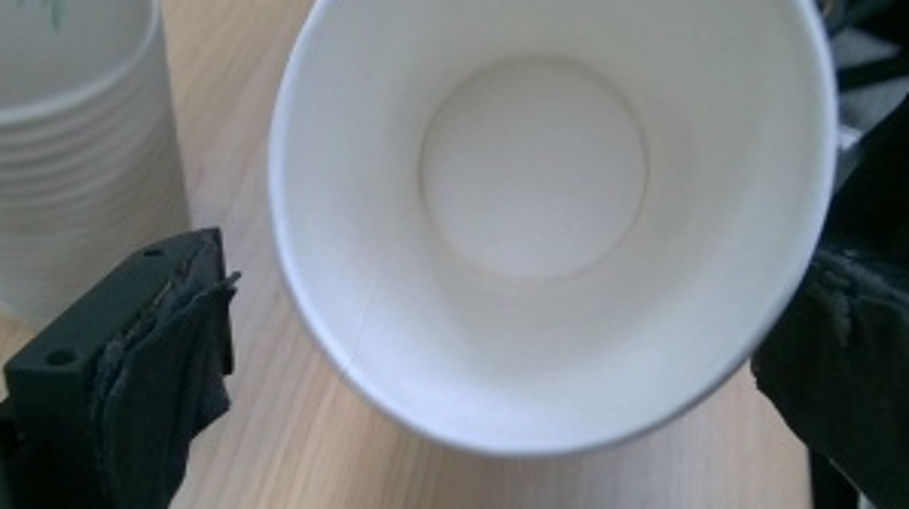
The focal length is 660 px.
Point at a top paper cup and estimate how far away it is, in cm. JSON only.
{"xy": [553, 147], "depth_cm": 11.6}
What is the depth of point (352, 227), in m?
0.101
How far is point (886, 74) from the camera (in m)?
1.236
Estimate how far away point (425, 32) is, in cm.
10.0
